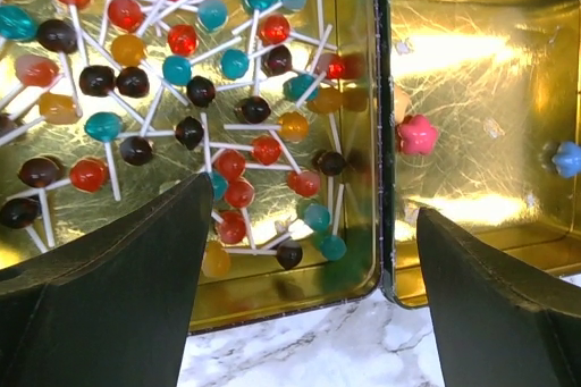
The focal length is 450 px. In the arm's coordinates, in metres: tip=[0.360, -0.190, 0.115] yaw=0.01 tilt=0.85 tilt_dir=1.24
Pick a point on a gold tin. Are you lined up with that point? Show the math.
Gold tin: pixel (520, 52)
Going straight down, the gripper lands at: (255, 184)
Error right in the picture ≈ 0.170 m
Error up in the picture ≈ 0.076 m
Picture right, in the arm's axes = (cos(yaw), sin(yaw)) = (cos(0.01), sin(0.01)) = (1.000, 0.010)
Picture up, in the arm's axes = (-sin(yaw), cos(yaw)) = (-0.010, 1.000)
Move = error right * picture right + error up * picture up = 0.170 * (1.000, 0.010) + 0.076 * (-0.010, 1.000) = (0.169, 0.078) m
Target = tip + move = (0.360, -0.190) + (0.169, 0.078) = (0.529, -0.112) m
Length of the move = sqrt(0.169^2 + 0.078^2) = 0.186 m
Lined up (within 0.02 m)? 0.186 >= 0.02, so no
